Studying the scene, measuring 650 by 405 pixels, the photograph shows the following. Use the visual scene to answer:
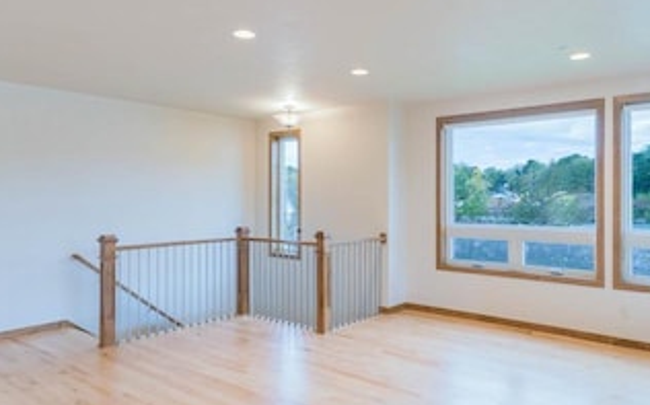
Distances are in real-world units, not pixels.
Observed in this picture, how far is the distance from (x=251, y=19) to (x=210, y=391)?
2803 millimetres

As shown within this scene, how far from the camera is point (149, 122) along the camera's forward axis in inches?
276

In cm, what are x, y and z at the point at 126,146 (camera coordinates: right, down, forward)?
(-251, -72, 679)

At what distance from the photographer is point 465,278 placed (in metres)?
6.32

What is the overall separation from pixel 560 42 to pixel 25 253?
5723 mm

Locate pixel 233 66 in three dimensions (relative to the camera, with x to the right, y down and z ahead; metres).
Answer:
(-0.84, -1.28, 4.91)

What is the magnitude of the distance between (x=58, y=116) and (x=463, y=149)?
4.83 metres

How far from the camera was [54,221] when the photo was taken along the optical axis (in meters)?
6.11

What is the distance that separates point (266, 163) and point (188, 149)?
127cm

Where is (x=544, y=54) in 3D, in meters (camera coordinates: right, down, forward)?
(1.87, -1.26, 4.29)

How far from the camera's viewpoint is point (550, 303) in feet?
18.3

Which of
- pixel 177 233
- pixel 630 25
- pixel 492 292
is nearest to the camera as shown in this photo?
pixel 630 25

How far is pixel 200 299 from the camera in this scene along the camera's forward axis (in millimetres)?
7733

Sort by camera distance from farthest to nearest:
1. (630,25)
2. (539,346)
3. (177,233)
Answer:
(177,233)
(539,346)
(630,25)

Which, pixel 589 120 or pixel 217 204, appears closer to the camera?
pixel 589 120

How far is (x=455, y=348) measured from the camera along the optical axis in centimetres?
510

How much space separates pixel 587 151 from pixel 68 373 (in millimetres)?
5450

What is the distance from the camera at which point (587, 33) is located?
3724 mm

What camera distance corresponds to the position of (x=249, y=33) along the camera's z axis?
3.90m

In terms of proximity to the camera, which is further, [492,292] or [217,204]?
[217,204]

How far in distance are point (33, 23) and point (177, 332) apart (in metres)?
3.47

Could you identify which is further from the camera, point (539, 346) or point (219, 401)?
point (539, 346)

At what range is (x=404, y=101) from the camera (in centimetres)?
664
